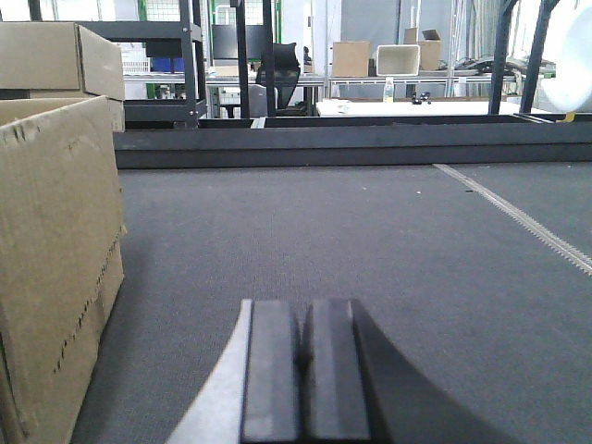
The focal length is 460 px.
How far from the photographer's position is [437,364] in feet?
1.218

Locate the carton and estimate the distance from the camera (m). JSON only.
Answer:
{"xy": [55, 251], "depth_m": 0.281}

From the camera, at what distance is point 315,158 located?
97.6 centimetres

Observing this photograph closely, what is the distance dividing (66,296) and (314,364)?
0.259m

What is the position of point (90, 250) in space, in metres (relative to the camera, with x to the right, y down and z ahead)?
(-0.160, 0.035, 0.360)

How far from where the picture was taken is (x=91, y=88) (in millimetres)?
981

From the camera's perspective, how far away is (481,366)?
0.369m

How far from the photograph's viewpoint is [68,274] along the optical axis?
0.303m

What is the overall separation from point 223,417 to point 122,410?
299 millimetres

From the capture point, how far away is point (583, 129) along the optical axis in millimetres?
985

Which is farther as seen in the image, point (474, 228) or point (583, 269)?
point (474, 228)

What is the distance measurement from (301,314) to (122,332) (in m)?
0.167

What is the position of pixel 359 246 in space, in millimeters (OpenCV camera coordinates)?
(84, 53, 592)

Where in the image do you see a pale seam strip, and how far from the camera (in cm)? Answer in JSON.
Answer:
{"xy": [518, 217], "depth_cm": 68.2}

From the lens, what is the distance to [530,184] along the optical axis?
0.838 meters

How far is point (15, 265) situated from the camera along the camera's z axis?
222 millimetres

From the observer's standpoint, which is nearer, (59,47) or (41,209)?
(41,209)

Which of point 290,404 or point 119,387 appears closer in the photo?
point 290,404

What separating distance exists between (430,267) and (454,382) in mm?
195

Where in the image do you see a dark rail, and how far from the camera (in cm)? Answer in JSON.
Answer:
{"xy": [351, 142], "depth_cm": 96.8}
